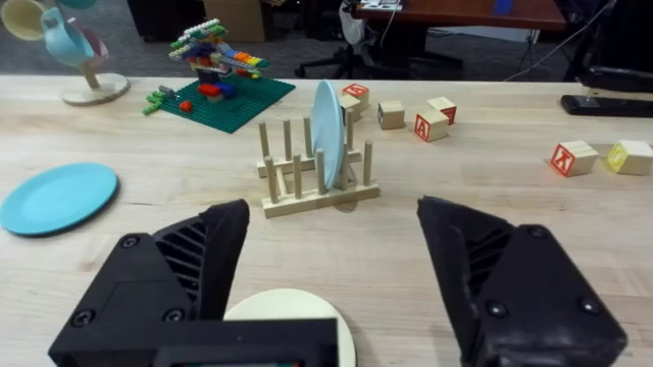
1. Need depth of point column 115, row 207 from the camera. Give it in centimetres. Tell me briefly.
About 40.9cm from the camera.
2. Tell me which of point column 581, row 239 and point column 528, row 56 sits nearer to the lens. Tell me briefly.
That's point column 581, row 239.
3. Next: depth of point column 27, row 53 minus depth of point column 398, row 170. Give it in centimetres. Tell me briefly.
That's about 234.5cm.
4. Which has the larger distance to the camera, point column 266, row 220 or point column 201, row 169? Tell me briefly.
That's point column 201, row 169.
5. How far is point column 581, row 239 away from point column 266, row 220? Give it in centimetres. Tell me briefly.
Approximately 31.4cm.
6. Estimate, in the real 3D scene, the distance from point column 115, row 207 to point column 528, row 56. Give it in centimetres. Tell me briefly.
It's about 293.0cm.
